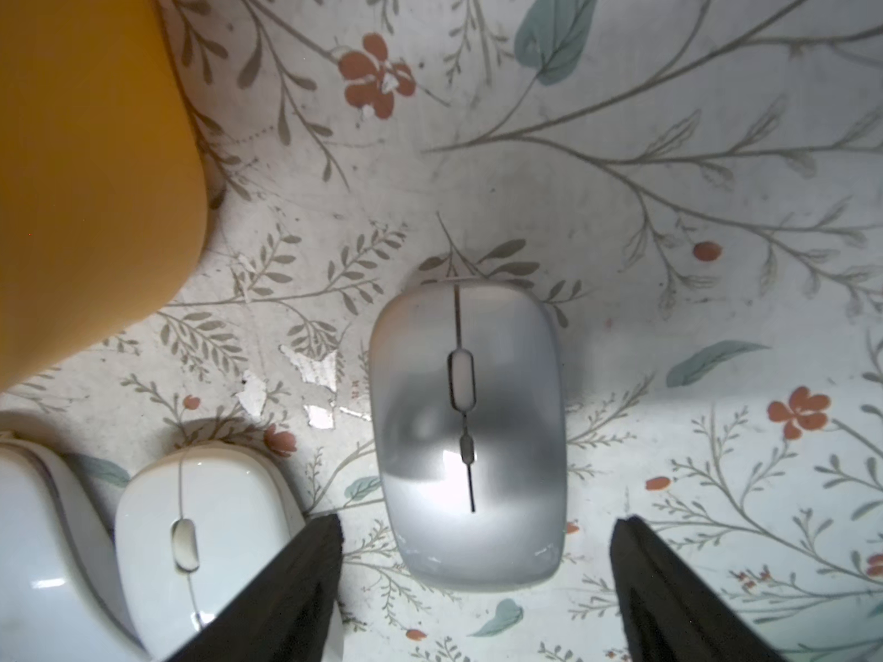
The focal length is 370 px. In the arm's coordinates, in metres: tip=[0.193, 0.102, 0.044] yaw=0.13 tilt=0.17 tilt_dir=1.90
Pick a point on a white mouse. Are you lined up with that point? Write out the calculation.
White mouse: pixel (207, 508)
Going straight down, the gripper lands at: (484, 487)
Error right in the image ≈ -0.092 m
Error up in the image ≈ -0.016 m
Image right, in the arm's axes = (cos(yaw), sin(yaw)) = (cos(0.13), sin(0.13)) = (0.992, 0.130)
Image up, in the arm's axes = (-sin(yaw), cos(yaw)) = (-0.130, 0.992)
Move = error right · image right + error up · image up = -0.092 · (0.992, 0.130) + (-0.016) · (-0.130, 0.992) = (-0.089, -0.028) m
Goal = tip + move = (0.193, 0.102) + (-0.089, -0.028) = (0.104, 0.074) m
Length of the move = √((-0.089)² + (-0.028)²) = 0.093 m
Lined up (within 0.02 m)? 0.093 ≥ 0.02, so no
